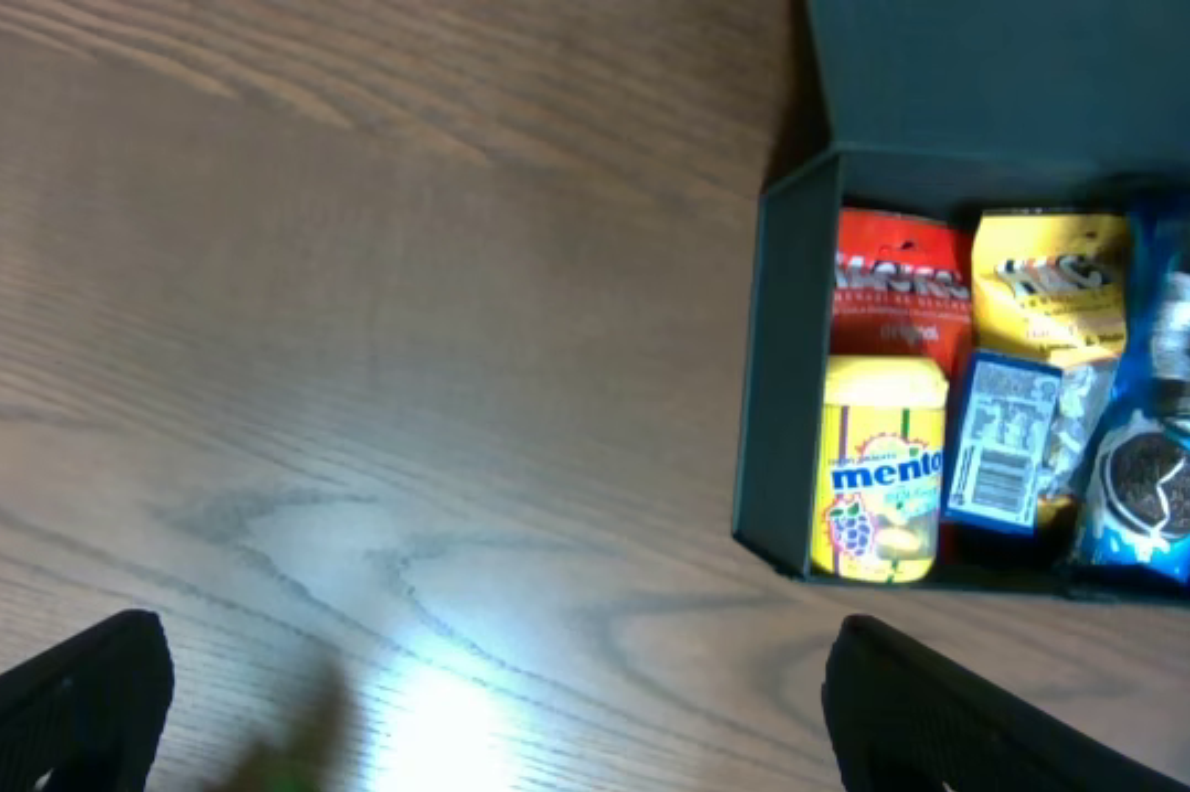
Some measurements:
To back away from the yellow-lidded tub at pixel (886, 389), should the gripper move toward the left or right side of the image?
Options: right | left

left

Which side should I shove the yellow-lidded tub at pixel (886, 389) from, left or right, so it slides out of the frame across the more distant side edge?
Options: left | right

right

